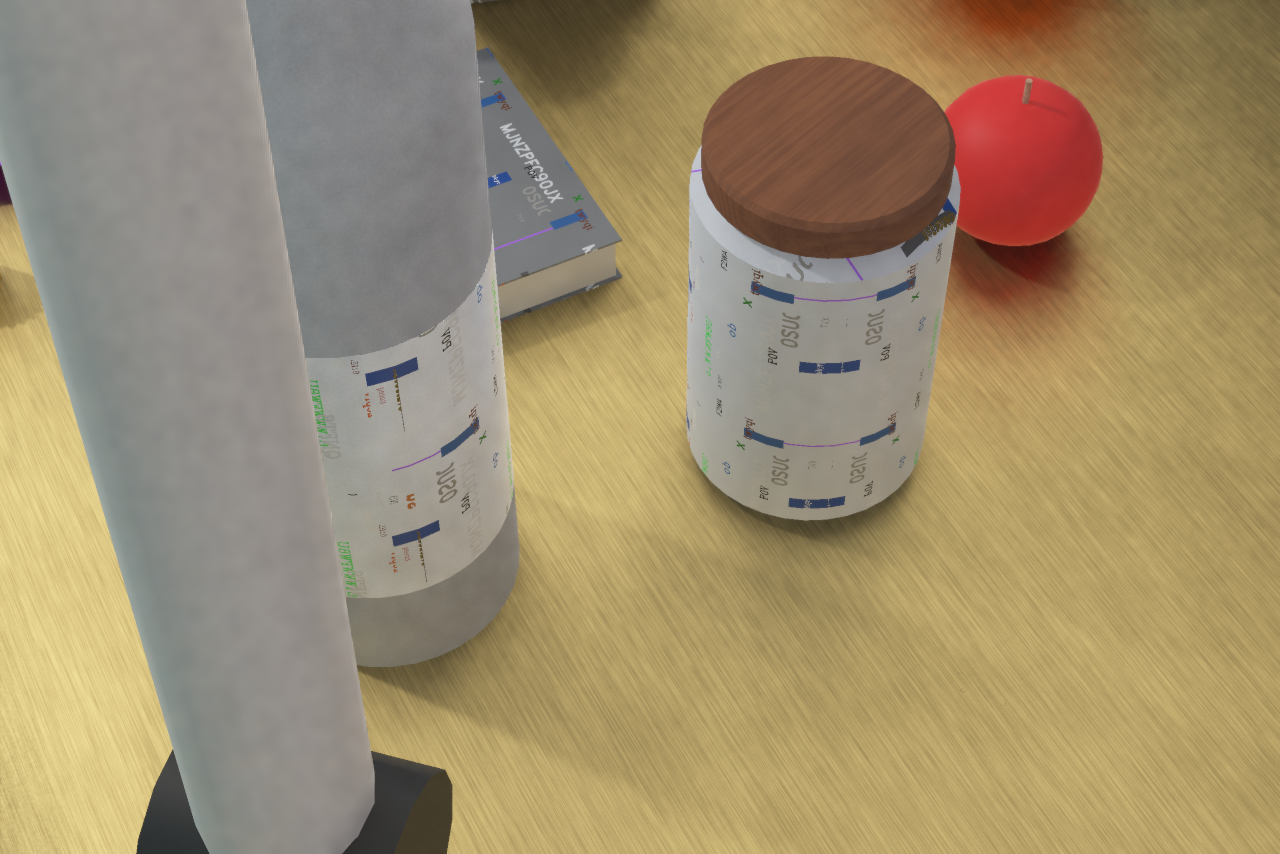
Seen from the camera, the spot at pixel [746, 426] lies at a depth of 0.705 m.
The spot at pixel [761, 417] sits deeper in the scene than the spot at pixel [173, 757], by 0.165 m.
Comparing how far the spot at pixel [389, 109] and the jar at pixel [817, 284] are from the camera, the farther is the jar at pixel [817, 284].
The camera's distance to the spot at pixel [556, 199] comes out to 0.810 m.
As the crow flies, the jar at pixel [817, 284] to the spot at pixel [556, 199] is 0.194 m.
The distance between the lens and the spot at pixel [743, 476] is 0.726 m.
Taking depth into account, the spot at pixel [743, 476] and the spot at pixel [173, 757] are 0.254 m apart.
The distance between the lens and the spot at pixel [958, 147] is 0.788 m.
